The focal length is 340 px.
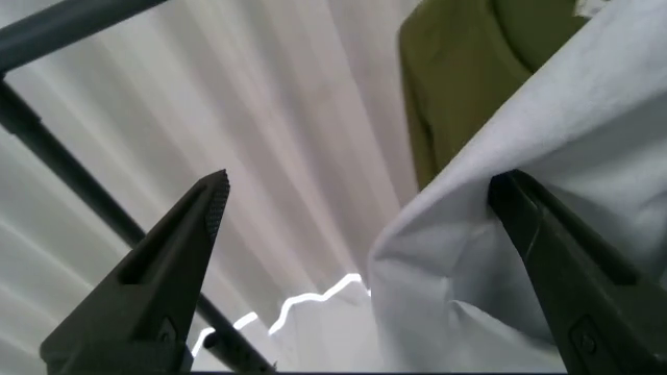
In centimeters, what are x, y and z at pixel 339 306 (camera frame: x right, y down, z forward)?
(2.9, 44.3, 128.1)

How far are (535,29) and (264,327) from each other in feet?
4.163

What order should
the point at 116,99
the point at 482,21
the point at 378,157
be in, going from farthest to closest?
1. the point at 378,157
2. the point at 116,99
3. the point at 482,21

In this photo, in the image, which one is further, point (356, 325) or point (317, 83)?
point (356, 325)

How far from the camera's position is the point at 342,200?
1.100 meters

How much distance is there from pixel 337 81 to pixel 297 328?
905 mm

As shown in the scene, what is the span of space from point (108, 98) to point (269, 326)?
0.944 m

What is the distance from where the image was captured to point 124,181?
0.903 m

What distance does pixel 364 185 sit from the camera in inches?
42.69

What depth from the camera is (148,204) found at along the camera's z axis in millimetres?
952

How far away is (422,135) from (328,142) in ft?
1.761

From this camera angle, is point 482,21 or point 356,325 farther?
point 356,325

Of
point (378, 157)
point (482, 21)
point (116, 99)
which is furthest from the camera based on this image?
point (378, 157)

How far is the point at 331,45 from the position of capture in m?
0.835

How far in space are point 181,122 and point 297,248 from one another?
1.832 ft

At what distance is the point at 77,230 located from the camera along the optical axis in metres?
0.959

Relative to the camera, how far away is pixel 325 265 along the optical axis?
4.100ft

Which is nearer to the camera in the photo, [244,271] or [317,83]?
[317,83]

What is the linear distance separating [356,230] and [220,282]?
1.615 feet

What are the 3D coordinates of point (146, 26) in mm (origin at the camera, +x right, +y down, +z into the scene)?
(-403, -357, 726)

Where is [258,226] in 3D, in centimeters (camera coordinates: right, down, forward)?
(-23.5, 11.9, 109.5)

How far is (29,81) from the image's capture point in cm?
73.2

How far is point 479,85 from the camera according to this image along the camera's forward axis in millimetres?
361
